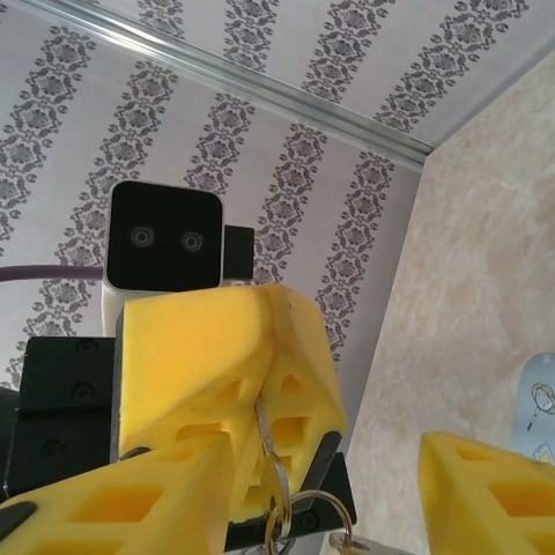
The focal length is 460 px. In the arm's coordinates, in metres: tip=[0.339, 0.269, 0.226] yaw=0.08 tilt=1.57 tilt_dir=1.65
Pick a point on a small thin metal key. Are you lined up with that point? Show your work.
Small thin metal key: at (264, 431)
Spot straight below the gripper: (327, 454)
Gap right in the image ≈ -0.002 m
Gap up in the image ≈ 0.002 m
Image right, in the arm's axes = (cos(yaw), sin(yaw)) = (cos(0.08), sin(0.08)) = (0.997, 0.080)
Image up, in the arm's axes = (-sin(yaw), cos(yaw)) = (-0.080, 0.997)
Move = gap right × image right + gap up × image up = -0.002 × (0.997, 0.080) + 0.002 × (-0.080, 0.997) = (-0.002, 0.002) m
Target = tip + move = (0.339, 0.269) + (-0.002, 0.002) = (0.337, 0.271) m
Distance to move = √((-0.002)² + 0.002²) = 0.003 m
Lined up (within 0.02 m)? 0.003 < 0.02, so yes
